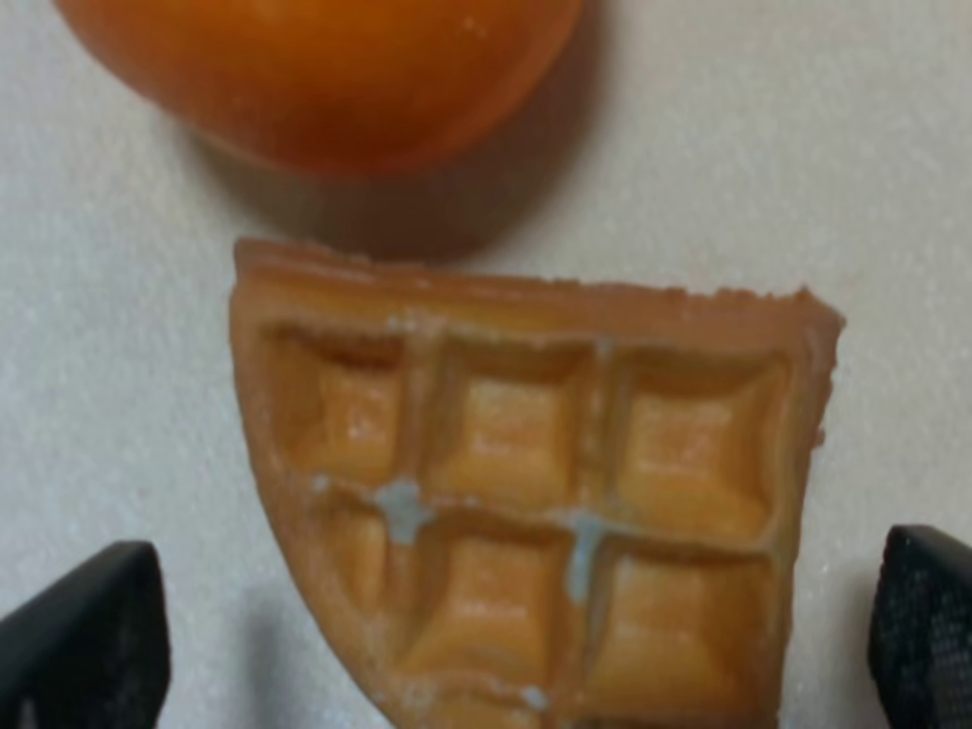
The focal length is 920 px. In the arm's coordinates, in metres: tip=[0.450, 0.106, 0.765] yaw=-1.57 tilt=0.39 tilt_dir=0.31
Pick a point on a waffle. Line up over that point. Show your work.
Waffle: at (532, 485)
Going straight down, the gripper lands at: (508, 595)
Gap right in the picture ≈ 0.004 m
Gap up in the picture ≈ 0.015 m
Picture right, in the arm's axes = (cos(yaw), sin(yaw)) = (cos(-1.57), sin(-1.57)) = (0.001, -1.000)
Picture up, in the arm's axes = (-sin(yaw), cos(yaw)) = (1.000, 0.001)
Move = gap right × picture right + gap up × picture up = 0.004 × (0.001, -1.000) + 0.015 × (1.000, 0.001) = (0.015, -0.004) m
Goal = tip + move = (0.450, 0.106) + (0.015, -0.004) = (0.465, 0.102) m
Distance to move = √(0.015² + (-0.004)²) = 0.016 m
Lined up before moving (within 0.02 m)? 0.016 < 0.02, so yes
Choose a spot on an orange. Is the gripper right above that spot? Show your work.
Orange: at (306, 84)
Going straight down, the gripper lands at: (508, 595)
Gap right in the picture ≈ -0.021 m
Gap up in the picture ≈ 0.061 m
Picture right, in the arm's axes = (cos(yaw), sin(yaw)) = (cos(-1.57), sin(-1.57)) = (0.001, -1.000)
Picture up, in the arm's axes = (-sin(yaw), cos(yaw)) = (1.000, 0.001)
Move = gap right × picture right + gap up × picture up = -0.021 × (0.001, -1.000) + 0.061 × (1.000, 0.001) = (0.061, 0.021) m
Goal = tip + move = (0.450, 0.106) + (0.061, 0.021) = (0.511, 0.127) m
Distance to move = √(0.061² + 0.021²) = 0.065 m
Lined up (within 0.02 m)? 0.065 ≥ 0.02, so no
